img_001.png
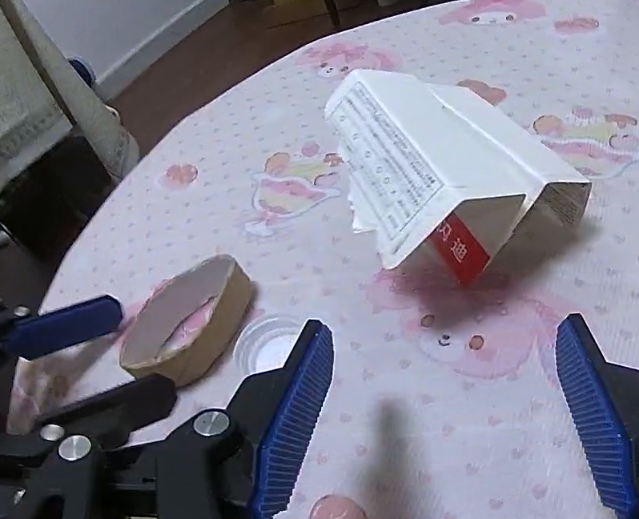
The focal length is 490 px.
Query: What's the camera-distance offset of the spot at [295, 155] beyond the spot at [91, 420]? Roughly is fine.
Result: The spot at [295, 155] is 112mm farther back.
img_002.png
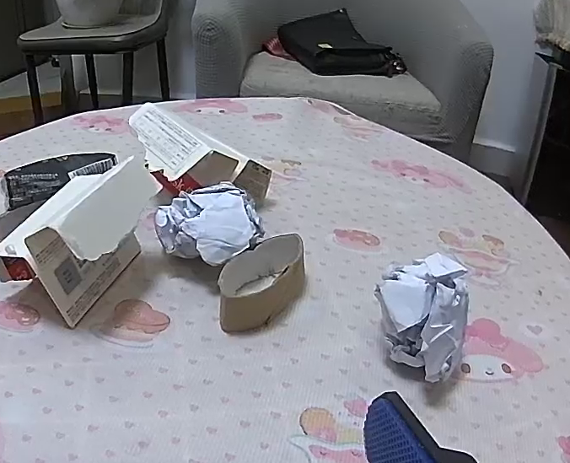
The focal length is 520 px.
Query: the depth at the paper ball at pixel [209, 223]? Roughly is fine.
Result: About 258mm.
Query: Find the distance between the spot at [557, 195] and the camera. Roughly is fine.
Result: Approximately 1510mm.
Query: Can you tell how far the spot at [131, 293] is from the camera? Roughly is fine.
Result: I'd estimate 258mm.
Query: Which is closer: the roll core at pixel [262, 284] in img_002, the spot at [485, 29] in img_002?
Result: I'd say the roll core at pixel [262, 284] in img_002.
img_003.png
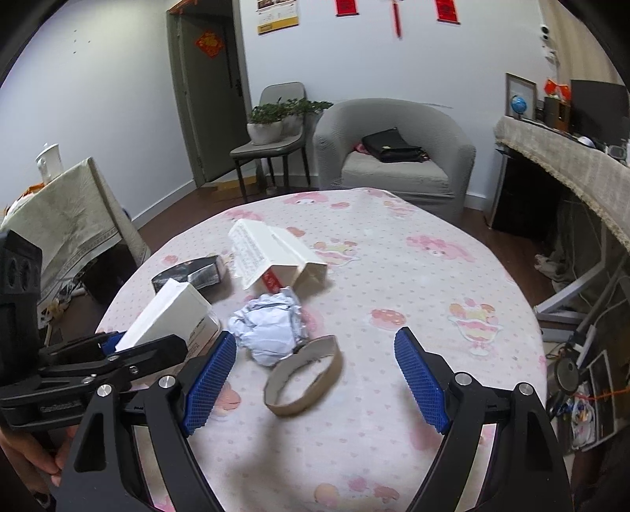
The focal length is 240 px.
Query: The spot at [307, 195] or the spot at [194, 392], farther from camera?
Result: I'd go with the spot at [307, 195].
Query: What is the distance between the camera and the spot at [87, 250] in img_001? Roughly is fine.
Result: I'd say 273mm.
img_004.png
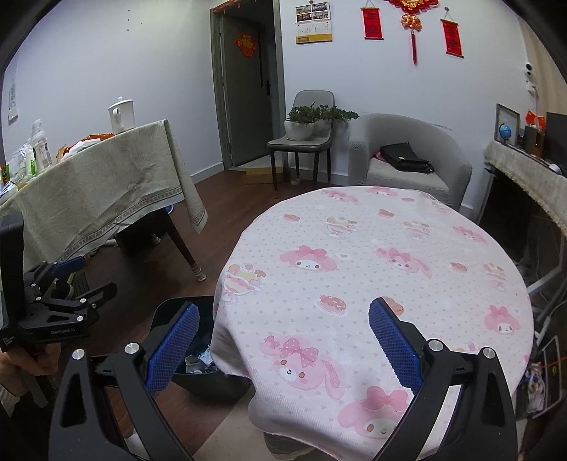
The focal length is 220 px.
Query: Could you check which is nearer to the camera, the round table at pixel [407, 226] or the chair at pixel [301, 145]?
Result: The closer one is the round table.
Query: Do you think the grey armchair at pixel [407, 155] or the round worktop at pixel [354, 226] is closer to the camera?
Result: Pretty sure it's the round worktop.
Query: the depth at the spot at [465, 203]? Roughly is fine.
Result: About 1297mm from the camera.
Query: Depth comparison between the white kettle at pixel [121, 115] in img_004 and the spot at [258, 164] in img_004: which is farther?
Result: The spot at [258, 164] in img_004 is the farther one.
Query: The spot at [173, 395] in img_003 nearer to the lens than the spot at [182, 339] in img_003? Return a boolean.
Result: true
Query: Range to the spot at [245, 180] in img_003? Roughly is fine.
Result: The depth is 1751mm.
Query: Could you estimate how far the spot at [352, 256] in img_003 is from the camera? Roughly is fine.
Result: It's about 262mm away.
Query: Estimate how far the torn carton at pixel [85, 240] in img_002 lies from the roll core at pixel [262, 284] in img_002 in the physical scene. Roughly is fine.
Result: It's about 83mm.
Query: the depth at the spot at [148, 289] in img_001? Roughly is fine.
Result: It's roughly 232mm from the lens.
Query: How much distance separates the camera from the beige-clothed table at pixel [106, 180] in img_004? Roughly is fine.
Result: The depth is 457mm.
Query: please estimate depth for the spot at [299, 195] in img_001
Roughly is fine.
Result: The camera is 234mm from the spot at [299, 195] in img_001.
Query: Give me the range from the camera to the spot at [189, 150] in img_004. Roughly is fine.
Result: Roughly 1975mm from the viewpoint.
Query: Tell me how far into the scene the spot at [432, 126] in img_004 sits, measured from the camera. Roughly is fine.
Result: About 1097mm from the camera.
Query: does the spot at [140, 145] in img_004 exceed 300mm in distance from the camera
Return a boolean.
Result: true
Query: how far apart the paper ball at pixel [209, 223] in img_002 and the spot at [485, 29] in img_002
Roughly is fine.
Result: About 1654mm, straight-line.
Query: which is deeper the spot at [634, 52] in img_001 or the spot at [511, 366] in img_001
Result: The spot at [634, 52] in img_001, by depth.
